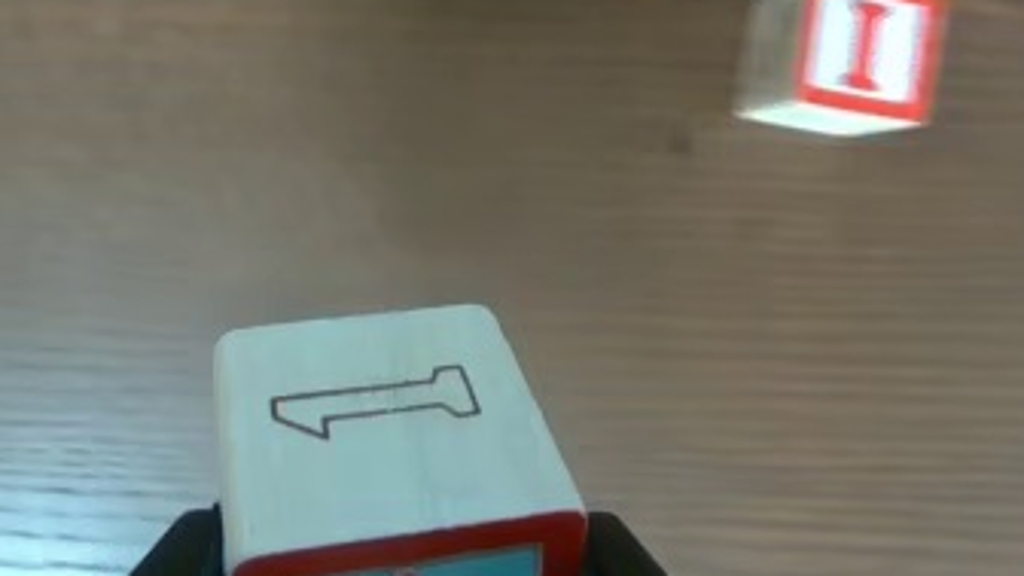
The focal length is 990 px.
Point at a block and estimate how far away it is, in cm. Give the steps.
Position in the image: (400, 501)
Edges: (223, 552), (584, 515)
Size in pixels = sqrt((584 - 223)^2 + (552 - 515)^2) = 363 px
Physical size ≈ 2.9 cm
Distance from the camera = focal length * physical size / size in pixels = 990 * 2.9 / 363 = 7.9 cm
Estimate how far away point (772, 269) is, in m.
0.243
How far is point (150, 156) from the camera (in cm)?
23.1
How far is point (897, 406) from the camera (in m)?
0.246
